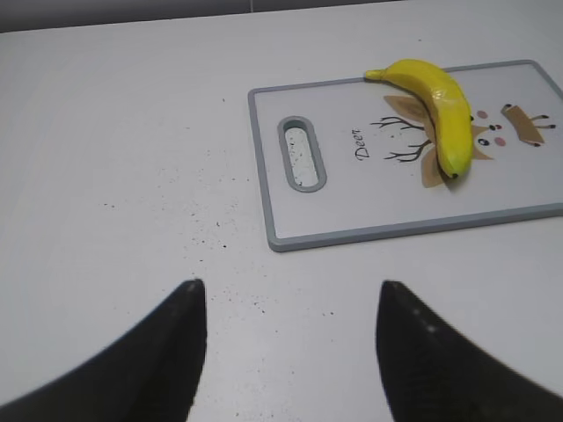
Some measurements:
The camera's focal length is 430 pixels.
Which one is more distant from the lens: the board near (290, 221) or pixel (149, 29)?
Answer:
pixel (149, 29)
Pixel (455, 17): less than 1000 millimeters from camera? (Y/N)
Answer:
Y
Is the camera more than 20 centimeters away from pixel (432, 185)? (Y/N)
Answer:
Y
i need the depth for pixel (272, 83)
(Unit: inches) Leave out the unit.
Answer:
20.4
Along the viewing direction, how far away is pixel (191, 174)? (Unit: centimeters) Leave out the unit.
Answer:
43.2
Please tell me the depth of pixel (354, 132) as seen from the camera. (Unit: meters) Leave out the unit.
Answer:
0.457
